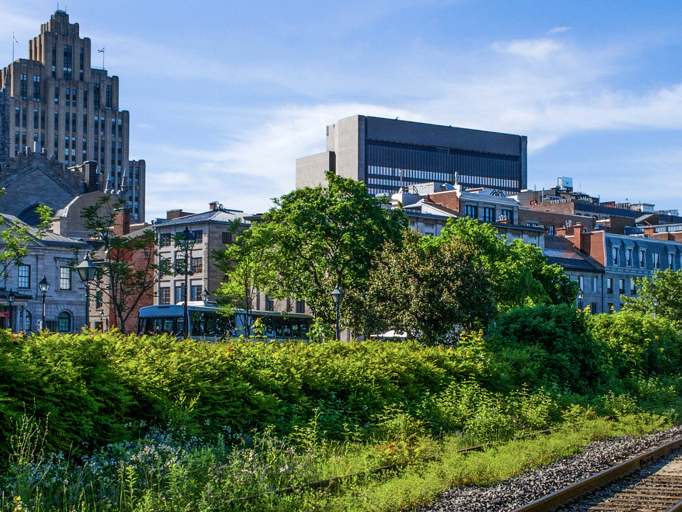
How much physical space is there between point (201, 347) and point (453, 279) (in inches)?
590

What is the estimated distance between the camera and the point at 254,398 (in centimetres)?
1713

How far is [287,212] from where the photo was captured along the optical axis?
5478cm

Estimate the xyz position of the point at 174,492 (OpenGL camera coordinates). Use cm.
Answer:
(-208, -296, -1166)

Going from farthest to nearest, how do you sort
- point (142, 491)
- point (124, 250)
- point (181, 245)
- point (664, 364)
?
point (181, 245)
point (124, 250)
point (664, 364)
point (142, 491)

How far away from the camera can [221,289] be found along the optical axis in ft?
223

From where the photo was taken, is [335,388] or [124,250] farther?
[124,250]

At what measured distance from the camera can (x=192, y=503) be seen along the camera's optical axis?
11.2 m

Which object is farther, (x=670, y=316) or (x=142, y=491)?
(x=670, y=316)

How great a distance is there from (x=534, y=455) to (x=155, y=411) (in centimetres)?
672

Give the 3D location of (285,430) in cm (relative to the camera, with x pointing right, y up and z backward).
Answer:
(-102, -325, -1726)

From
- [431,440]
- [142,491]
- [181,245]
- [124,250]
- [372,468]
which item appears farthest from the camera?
[181,245]

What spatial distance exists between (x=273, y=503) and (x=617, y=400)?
17720 millimetres

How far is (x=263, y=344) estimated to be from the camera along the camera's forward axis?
19917 millimetres

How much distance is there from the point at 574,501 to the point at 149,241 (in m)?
43.4

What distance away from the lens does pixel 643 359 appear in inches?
1514

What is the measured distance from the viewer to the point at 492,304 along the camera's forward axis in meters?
32.2

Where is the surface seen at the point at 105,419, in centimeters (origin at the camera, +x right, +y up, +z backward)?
(-351, -245, -1407)

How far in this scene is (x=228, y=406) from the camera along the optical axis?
16.7 meters

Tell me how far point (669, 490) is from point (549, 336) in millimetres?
18042

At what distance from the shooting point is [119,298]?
63082 millimetres

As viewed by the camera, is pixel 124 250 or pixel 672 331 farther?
pixel 124 250

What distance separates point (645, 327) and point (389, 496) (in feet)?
101
